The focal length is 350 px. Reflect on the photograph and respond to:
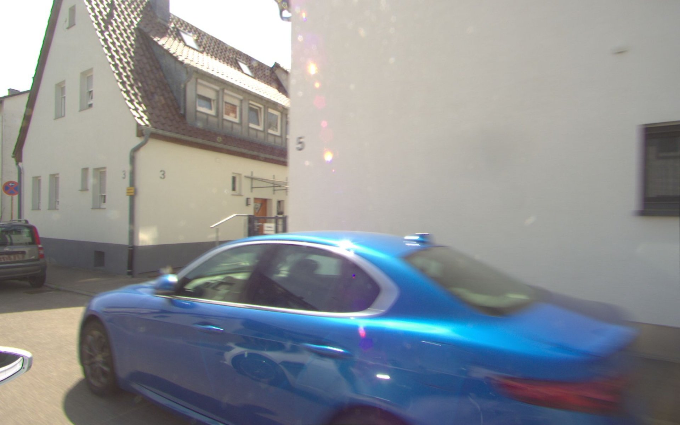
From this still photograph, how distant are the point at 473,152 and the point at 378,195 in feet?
5.15

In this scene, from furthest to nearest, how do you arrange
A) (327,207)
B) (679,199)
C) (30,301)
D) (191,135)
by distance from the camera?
1. (191,135)
2. (30,301)
3. (327,207)
4. (679,199)

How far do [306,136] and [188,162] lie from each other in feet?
17.8

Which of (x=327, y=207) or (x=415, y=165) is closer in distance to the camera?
(x=415, y=165)

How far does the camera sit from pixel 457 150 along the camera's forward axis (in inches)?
198

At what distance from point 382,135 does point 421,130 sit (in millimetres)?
646

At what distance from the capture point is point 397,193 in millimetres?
5486

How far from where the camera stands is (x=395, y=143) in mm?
5527

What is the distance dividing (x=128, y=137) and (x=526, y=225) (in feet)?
32.2

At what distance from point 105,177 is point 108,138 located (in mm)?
1156

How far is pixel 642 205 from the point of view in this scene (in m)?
3.94

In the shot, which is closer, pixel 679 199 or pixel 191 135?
pixel 679 199

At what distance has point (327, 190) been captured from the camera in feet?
20.3

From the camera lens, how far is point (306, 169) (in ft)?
21.1

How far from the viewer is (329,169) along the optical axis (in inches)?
243

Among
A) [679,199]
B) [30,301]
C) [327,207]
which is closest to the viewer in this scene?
[679,199]

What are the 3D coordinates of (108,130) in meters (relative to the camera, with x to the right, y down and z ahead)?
(-6.70, -2.46, 10.05)

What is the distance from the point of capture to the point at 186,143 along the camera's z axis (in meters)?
9.97

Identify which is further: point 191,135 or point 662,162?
point 191,135

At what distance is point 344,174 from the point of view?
6001mm

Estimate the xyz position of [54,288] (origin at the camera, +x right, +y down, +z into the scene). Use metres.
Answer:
(-6.68, 1.56, 8.11)

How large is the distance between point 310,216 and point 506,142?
11.2 ft

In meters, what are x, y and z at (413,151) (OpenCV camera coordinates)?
(1.12, -0.99, 5.36)
